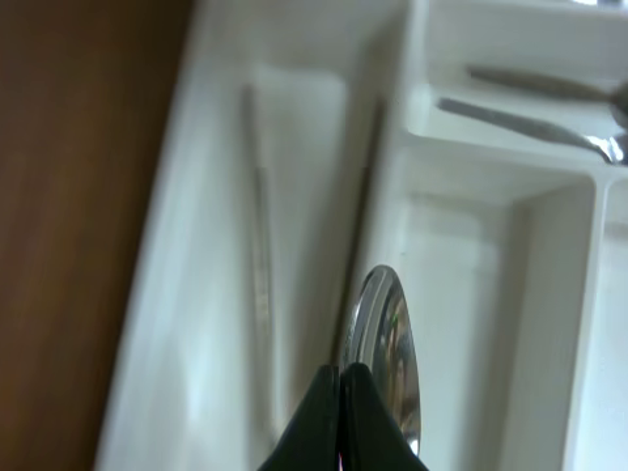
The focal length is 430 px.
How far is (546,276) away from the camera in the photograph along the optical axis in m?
0.221

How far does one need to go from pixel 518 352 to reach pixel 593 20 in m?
0.184

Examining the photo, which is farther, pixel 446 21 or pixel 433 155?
pixel 446 21

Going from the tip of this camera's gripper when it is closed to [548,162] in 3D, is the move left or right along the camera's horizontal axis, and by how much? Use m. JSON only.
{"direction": "right", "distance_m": 0.106}

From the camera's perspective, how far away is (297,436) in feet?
0.206

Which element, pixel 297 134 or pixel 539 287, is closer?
pixel 539 287

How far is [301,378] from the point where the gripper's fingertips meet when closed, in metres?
0.157

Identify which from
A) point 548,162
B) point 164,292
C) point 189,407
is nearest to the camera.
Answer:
point 548,162

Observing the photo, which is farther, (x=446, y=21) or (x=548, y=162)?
(x=446, y=21)

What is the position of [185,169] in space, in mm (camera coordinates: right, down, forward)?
(-65, -34, 223)

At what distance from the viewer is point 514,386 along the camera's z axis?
0.738 ft

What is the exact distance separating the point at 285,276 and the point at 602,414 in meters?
0.192

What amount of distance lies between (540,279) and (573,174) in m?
0.061

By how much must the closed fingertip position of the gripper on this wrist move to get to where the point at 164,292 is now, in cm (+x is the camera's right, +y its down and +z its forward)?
(-8.2, -0.5, 12.7)

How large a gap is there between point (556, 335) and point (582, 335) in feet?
0.049

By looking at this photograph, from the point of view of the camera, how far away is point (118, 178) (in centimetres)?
27.4

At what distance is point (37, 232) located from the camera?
0.279 m

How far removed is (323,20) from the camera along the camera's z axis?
0.824ft

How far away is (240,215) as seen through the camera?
25.2 cm

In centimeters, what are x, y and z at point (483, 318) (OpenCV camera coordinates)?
(9.6, 4.7, 23.3)

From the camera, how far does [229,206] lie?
25.1 centimetres

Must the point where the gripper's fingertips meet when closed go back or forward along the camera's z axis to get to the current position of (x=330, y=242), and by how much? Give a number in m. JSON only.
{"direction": "forward", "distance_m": 0.153}

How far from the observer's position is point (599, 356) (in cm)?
22.2

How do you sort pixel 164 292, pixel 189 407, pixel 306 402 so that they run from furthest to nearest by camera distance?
1. pixel 189 407
2. pixel 164 292
3. pixel 306 402

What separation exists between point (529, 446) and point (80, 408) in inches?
10.16

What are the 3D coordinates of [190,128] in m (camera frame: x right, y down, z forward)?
(-0.063, -0.054, 0.222)

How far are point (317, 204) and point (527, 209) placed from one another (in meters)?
0.121
